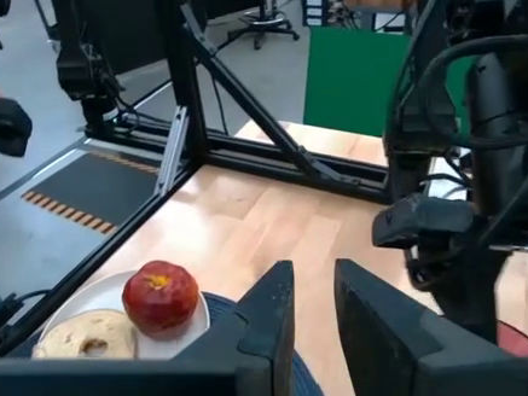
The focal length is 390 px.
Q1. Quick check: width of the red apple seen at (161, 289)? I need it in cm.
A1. approximately 7 centimeters

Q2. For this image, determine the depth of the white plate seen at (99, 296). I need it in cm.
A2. approximately 48 centimeters

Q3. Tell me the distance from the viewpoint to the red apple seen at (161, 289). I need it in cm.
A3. approximately 38 centimeters

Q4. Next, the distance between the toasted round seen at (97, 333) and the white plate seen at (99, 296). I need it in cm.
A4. approximately 7 centimeters

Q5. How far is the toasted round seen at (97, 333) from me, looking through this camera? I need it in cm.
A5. approximately 42 centimeters

